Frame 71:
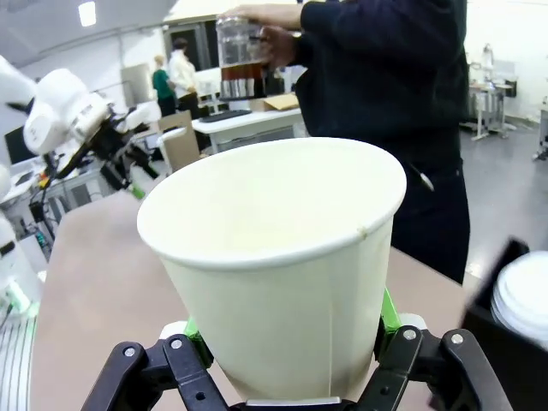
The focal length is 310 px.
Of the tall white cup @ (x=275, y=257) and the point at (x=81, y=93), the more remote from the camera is the point at (x=81, y=93).
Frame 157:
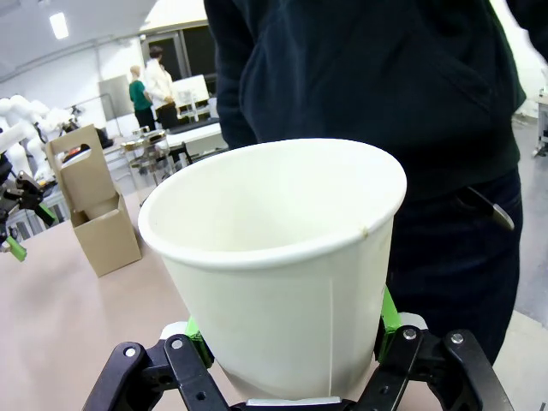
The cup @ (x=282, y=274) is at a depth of seven centimetres.
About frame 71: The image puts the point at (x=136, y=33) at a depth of five hundred twenty-one centimetres.
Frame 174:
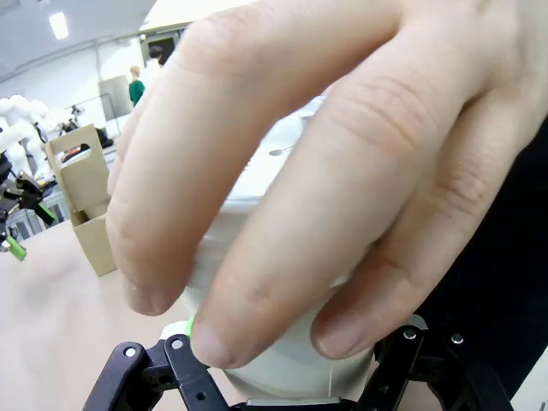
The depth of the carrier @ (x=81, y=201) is forty-seven centimetres.
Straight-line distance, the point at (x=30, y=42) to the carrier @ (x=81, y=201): five hundred eight centimetres.
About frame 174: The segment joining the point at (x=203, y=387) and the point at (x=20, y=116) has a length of two hundred thirty-four centimetres.
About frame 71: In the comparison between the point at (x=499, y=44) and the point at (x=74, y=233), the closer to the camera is the point at (x=74, y=233).
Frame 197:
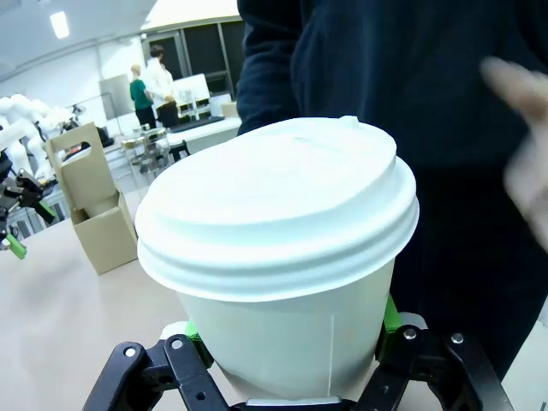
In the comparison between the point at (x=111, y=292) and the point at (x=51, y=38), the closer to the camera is the point at (x=111, y=292).
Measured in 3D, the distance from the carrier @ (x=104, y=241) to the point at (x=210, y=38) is six hundred fifty-nine centimetres.
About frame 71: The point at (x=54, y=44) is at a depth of four hundred fourteen centimetres.
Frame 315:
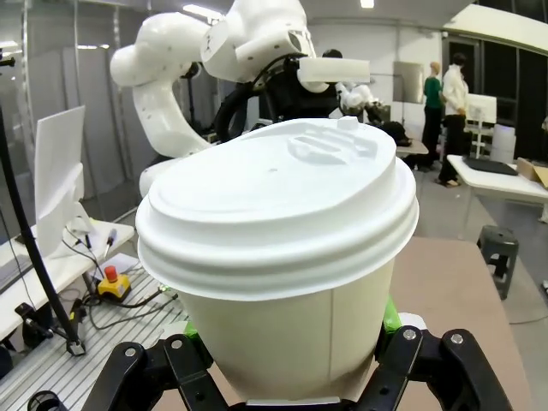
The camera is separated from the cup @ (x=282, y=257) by six centimetres.
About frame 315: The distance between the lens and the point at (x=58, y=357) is sixty-one centimetres.
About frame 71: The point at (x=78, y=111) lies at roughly fifty-one centimetres from the camera.
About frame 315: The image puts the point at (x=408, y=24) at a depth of four hundred ninety-four centimetres.
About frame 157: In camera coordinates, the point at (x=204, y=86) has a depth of four hundred eighty-two centimetres.
